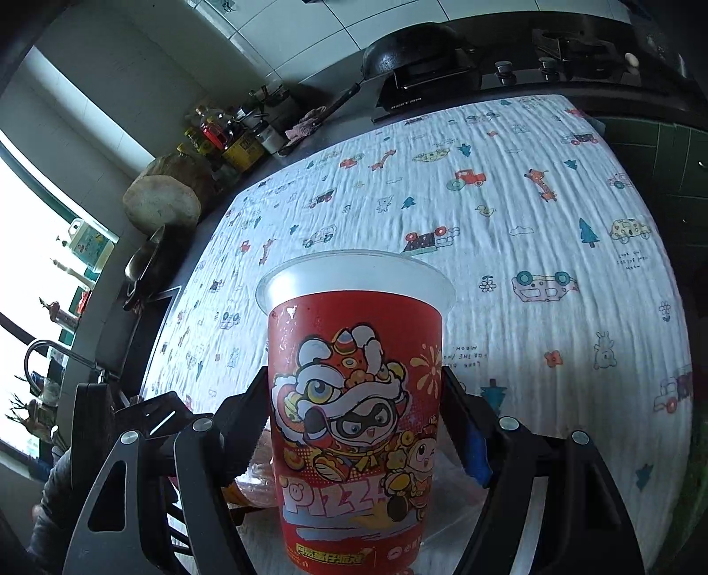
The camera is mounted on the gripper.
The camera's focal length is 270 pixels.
In camera coordinates, point x=449, y=215 has a depth of 24.7 centimeters.
Comparing point x=140, y=317 with point x=584, y=308, the nearer to the camera is point x=584, y=308.
The camera sees point x=236, y=120 at a depth of 67.9 centimeters.
Along the camera's viewing axis, point x=216, y=109 is 61.8 centimeters out.
Judging by eye, point x=349, y=440 is 7.3 centimeters from the camera.
The camera sees point x=280, y=400 at a depth of 8.4 centimeters.
The segment joining point x=584, y=308 and point x=140, y=317 has a length of 111.9 centimeters.
